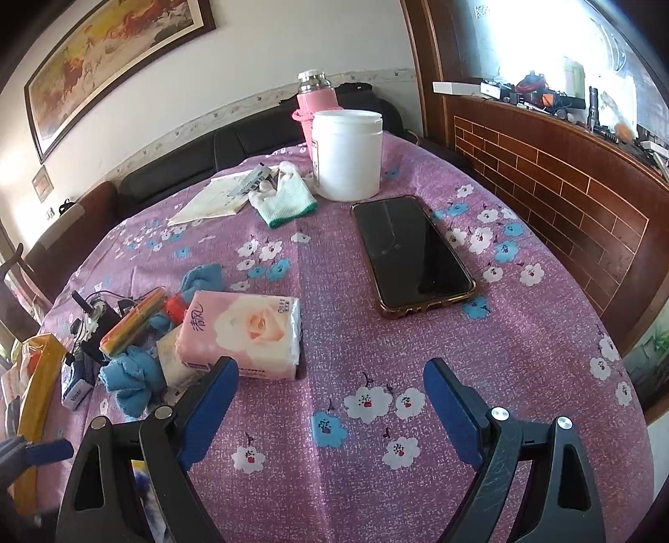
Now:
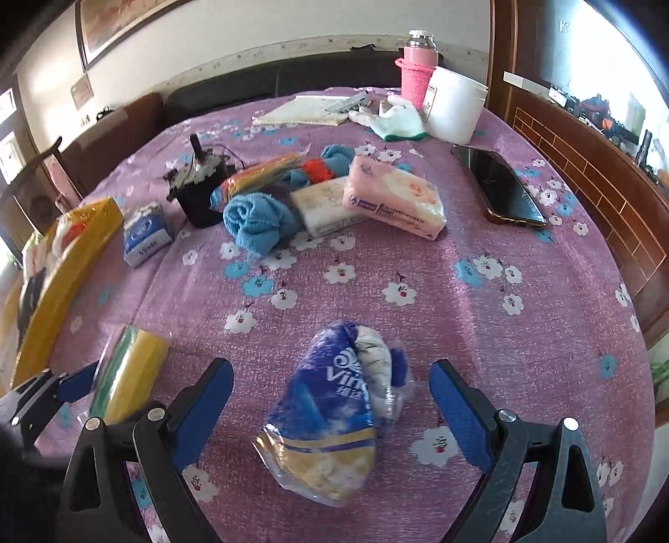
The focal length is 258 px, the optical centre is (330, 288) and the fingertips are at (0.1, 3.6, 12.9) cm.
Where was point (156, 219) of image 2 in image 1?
[78, 365]
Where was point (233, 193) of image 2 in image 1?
[107, 354]
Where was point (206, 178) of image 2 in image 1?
[92, 334]
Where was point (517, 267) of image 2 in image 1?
[418, 388]
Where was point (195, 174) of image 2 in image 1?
[86, 330]
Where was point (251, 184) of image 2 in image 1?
[117, 345]
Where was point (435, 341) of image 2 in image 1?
[283, 513]
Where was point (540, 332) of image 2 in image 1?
[446, 480]
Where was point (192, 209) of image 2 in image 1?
[97, 359]
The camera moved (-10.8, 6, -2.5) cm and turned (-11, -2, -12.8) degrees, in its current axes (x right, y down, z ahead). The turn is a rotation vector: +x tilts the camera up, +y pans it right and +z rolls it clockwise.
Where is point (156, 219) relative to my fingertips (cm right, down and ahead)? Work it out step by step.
Match in image 1: (78, 365)
Lens distortion: too large to triangulate
Depth by eye ≈ 20.9 cm
Right of the camera ≈ -17.5 cm
Down from the camera ≈ -7.0 cm
Offset = (right, down, depth) − fingertips = (-17.5, -7.0, 20.9) − (0.1, 3.6, 12.9) = (-17.6, -10.6, 8.0) cm
Between the fingers? no
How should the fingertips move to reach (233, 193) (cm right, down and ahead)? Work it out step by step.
Match in image 1: (107, 354)
Lens distortion: too large to triangulate
Depth by eye ≈ 18.5 cm
Right of the camera ≈ -7.7 cm
Down from the camera ≈ -7.6 cm
Offset = (right, down, depth) − fingertips = (-7.7, -7.6, 18.5) − (0.1, 3.6, 12.9) = (-7.8, -11.2, 5.6) cm
Between the fingers? no
